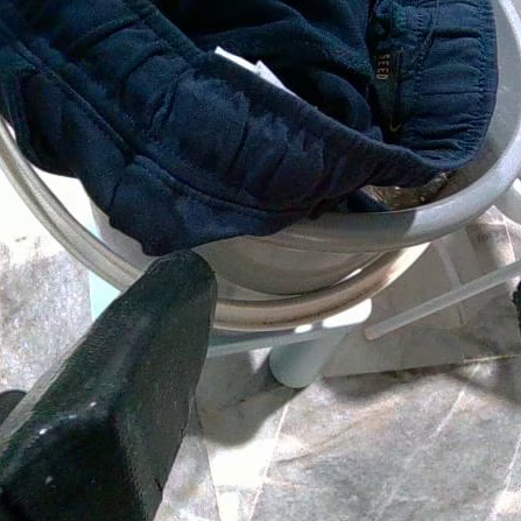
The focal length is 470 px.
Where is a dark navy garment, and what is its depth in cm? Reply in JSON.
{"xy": [117, 96], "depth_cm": 13.8}
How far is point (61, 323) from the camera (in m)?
0.641
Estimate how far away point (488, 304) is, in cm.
91.9
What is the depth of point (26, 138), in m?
0.148
